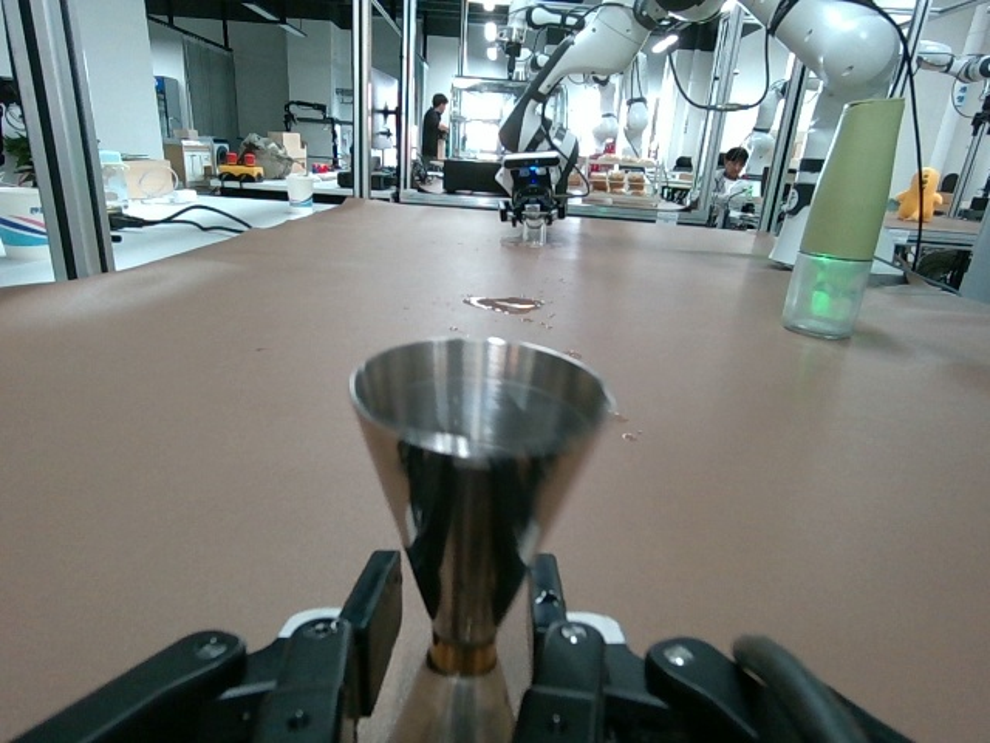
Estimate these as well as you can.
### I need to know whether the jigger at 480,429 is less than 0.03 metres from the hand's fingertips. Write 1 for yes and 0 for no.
0

